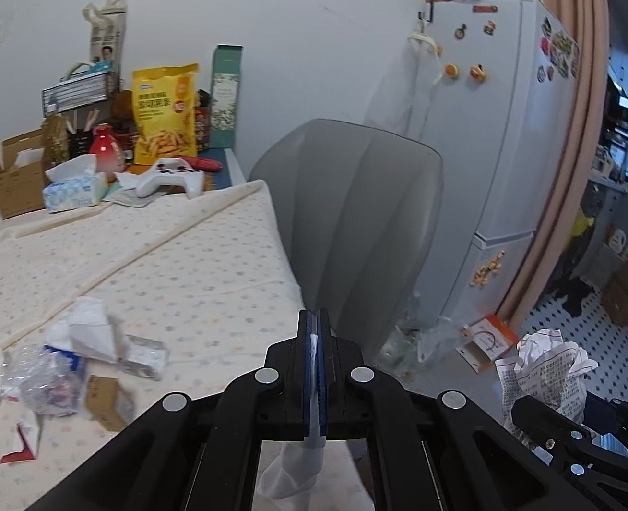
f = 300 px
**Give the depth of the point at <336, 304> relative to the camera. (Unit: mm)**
694 mm from the camera.

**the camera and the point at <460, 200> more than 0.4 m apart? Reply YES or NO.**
YES

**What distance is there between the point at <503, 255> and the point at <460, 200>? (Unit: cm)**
Roughly 30.4 cm in a straight line.

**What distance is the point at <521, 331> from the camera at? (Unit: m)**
The camera is 1.328 m from the point at <521, 331>.

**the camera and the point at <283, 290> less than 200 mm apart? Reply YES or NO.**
NO

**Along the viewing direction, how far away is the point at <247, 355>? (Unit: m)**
0.278 m or so.

